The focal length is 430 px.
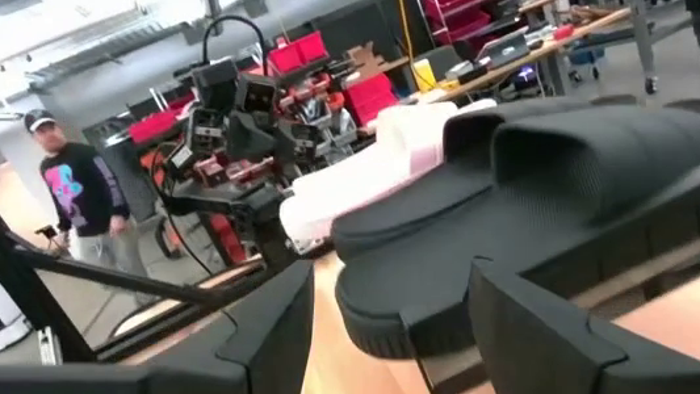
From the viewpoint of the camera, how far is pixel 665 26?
3.251 meters

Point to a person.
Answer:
(72, 191)

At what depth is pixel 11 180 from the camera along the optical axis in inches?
191.24

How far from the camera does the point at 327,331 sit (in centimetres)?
51.9

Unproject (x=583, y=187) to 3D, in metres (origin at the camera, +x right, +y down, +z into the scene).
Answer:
(0.103, -0.004, 0.187)

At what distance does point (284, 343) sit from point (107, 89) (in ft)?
18.705

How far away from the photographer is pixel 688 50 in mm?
3480

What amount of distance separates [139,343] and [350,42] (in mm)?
4642

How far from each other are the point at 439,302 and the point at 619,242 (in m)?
0.078

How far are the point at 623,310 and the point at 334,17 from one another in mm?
5076

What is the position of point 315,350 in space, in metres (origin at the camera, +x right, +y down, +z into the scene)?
(-0.040, 0.180, 0.495)

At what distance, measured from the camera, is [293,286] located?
8.6 centimetres

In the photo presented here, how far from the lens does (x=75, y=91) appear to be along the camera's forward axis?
15.872ft

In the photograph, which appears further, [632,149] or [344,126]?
[344,126]

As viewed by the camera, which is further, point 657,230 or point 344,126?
point 344,126

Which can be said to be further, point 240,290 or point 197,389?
point 240,290

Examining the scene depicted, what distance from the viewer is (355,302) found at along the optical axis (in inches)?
7.33

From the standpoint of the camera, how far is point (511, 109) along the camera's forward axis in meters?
0.276
